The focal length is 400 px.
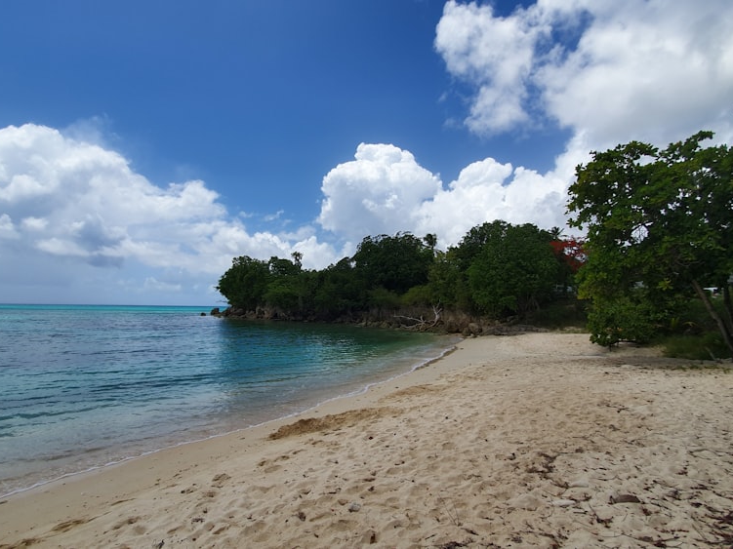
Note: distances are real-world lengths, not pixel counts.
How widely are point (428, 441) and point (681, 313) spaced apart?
2021cm

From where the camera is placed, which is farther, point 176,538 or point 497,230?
point 497,230

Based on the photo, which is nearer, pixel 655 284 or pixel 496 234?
pixel 655 284

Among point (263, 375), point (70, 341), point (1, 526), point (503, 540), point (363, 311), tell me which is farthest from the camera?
point (363, 311)

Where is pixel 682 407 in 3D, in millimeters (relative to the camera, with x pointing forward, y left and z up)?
(8092, -5935, -2519)

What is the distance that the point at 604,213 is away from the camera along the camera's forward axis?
15.7m

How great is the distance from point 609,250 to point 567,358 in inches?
250

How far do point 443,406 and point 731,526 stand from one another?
242 inches

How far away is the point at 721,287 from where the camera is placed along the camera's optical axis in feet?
47.6

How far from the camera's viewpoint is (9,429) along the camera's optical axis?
978 centimetres

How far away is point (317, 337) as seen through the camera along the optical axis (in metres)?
43.0

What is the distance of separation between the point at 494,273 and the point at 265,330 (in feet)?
104

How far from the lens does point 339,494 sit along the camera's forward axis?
16.4 ft

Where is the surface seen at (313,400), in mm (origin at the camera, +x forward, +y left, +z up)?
(13755, 1874, -4375)

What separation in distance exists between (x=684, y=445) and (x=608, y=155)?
12.7 metres

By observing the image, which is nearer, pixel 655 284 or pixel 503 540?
pixel 503 540

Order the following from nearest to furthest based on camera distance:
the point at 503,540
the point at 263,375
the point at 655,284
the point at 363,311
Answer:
1. the point at 503,540
2. the point at 655,284
3. the point at 263,375
4. the point at 363,311

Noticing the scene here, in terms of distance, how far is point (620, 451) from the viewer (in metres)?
5.90

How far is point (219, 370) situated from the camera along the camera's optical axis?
2051cm

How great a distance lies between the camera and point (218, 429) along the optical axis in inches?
409

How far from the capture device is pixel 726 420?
7074 mm

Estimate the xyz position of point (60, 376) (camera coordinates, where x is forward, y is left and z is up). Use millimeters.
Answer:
(17409, 14213, -4761)

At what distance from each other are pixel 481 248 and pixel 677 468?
50824mm
